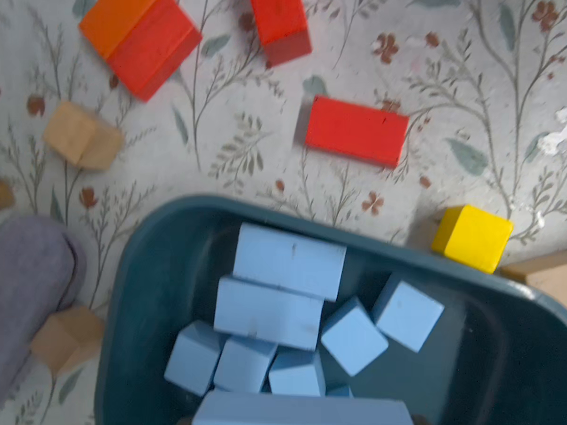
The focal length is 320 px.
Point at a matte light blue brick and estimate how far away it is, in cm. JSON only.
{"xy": [352, 339], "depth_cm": 19.3}
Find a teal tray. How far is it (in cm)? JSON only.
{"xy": [503, 378], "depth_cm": 20.3}
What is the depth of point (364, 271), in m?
0.21
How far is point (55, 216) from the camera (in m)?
0.23
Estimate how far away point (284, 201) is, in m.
0.21
